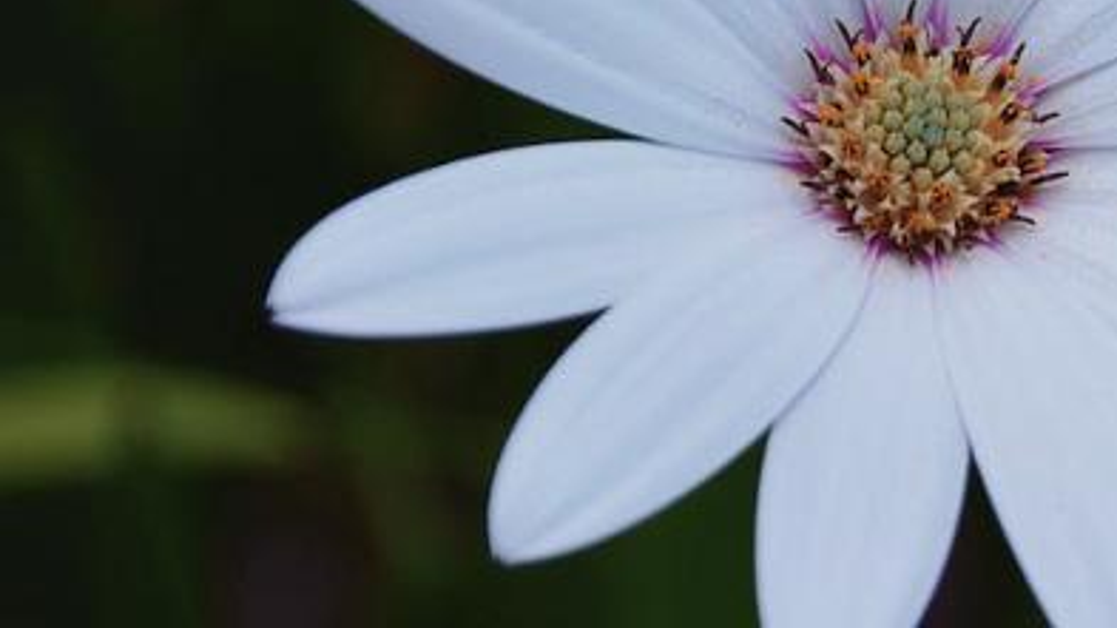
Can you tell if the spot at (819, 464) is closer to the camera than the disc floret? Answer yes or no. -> Yes.
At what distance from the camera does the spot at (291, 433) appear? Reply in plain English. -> The z-distance from the camera to the spot at (291, 433) is 20.3cm.
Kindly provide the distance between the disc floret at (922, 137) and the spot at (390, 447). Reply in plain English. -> The disc floret at (922, 137) and the spot at (390, 447) sit about 5.0cm from each other.
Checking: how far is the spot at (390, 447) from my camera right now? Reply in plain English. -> From where the picture was taken, the spot at (390, 447) is about 21.2cm away.
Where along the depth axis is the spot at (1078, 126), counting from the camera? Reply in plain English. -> In camera coordinates, the spot at (1078, 126) has a depth of 17.2cm.
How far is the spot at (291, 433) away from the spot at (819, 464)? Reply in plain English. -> The direct distance between the spot at (291, 433) and the spot at (819, 464) works out to 6.3cm.
